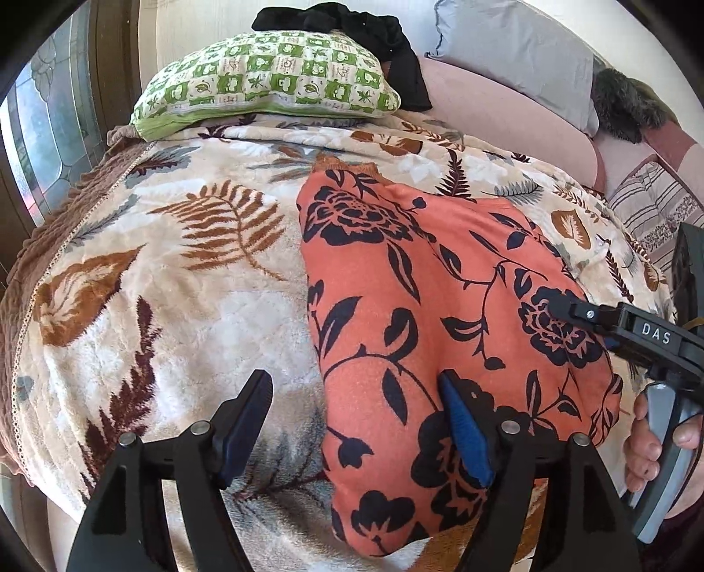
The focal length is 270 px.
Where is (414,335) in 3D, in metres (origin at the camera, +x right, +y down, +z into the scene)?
(0.026, 0.014, 0.110)

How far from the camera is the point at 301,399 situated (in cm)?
14.7

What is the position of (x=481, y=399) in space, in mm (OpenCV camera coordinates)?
(47, 35, 85)

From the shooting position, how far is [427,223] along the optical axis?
199 millimetres

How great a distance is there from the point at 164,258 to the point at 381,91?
435 millimetres

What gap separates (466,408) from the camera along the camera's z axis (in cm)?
8.2

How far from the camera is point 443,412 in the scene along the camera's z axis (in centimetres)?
9.3

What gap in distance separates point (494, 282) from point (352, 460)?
144 mm

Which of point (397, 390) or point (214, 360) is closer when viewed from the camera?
point (397, 390)

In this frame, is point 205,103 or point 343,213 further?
point 205,103

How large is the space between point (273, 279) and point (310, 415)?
0.341 ft

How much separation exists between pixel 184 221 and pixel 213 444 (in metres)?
0.24

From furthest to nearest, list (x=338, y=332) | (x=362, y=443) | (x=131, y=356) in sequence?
(x=131, y=356)
(x=338, y=332)
(x=362, y=443)

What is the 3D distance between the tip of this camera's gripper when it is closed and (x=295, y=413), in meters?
0.04

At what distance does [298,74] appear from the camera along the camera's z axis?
1.063ft

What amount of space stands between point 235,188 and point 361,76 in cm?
31.6

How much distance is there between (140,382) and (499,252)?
0.910ft

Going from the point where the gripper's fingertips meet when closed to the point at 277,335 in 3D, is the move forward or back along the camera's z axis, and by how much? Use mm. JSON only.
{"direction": "forward", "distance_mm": 38}

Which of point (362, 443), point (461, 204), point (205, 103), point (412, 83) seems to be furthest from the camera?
point (412, 83)

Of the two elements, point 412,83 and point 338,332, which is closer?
point 338,332

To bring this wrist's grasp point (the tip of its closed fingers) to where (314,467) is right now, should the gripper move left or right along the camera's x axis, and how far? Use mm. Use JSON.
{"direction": "left", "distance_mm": 20}

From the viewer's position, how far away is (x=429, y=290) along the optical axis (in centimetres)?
13.9

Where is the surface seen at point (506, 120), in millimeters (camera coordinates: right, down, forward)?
(390, -456, 479)

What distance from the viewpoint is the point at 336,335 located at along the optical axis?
11.6 cm

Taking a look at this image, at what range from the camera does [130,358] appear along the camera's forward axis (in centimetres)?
13.8

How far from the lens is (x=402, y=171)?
35.8 cm

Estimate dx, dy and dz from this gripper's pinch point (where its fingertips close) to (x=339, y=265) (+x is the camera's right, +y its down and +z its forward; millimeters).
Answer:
(-6, -53, 4)
